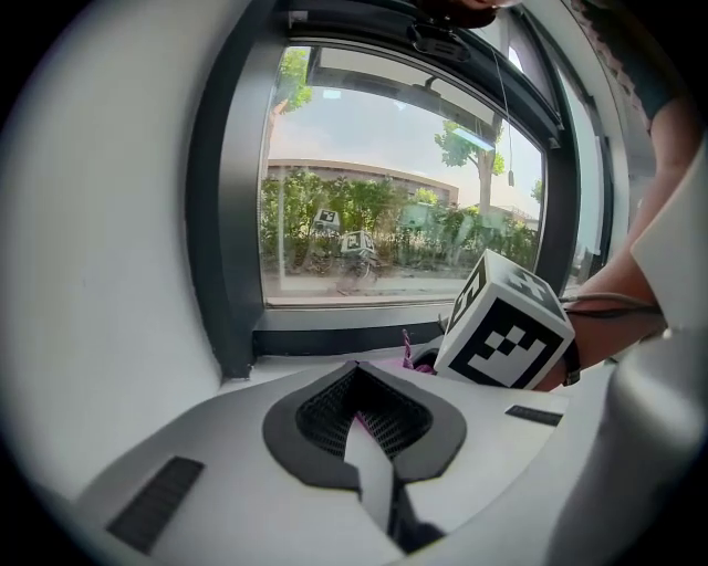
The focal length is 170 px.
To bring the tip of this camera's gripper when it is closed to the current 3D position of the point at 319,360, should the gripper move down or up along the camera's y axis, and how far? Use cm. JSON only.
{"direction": "down", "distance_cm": 7.7}

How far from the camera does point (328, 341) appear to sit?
25.9 cm

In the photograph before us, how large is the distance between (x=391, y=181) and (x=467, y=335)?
0.307 m

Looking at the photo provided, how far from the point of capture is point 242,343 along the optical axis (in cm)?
19.0

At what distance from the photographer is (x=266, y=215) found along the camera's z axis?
264 mm

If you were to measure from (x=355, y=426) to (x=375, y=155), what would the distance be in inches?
16.70

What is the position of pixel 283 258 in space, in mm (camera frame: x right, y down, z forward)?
(-134, -43, 297)

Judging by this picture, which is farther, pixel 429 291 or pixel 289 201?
pixel 429 291

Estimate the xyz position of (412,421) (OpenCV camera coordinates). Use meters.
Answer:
(0.025, 0.062, 0.058)

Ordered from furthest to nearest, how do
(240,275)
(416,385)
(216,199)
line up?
(240,275) > (216,199) > (416,385)

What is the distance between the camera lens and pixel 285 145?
0.775 feet

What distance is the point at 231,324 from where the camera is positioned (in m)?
0.169

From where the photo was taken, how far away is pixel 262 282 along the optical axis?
0.912 feet

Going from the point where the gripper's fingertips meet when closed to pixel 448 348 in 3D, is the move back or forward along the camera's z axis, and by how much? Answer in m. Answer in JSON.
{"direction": "back", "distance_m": 0.022}

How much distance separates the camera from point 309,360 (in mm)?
251

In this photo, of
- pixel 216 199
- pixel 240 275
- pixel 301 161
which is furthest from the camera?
pixel 301 161

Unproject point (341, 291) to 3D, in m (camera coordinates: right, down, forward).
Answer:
(-0.029, 0.021, 0.340)

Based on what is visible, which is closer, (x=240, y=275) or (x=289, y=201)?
(x=240, y=275)

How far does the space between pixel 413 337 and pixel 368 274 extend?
15.1 cm

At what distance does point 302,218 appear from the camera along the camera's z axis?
28.2cm

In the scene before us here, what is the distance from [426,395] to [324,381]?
4.9 cm

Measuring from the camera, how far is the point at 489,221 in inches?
14.39

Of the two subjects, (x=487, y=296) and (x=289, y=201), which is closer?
(x=487, y=296)

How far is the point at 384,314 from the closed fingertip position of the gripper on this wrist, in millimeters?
210

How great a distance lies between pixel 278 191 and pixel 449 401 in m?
0.341

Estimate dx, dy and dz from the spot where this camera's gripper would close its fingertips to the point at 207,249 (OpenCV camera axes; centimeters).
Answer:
(-16.1, -8.7, 2.8)

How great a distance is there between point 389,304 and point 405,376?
27.8 centimetres
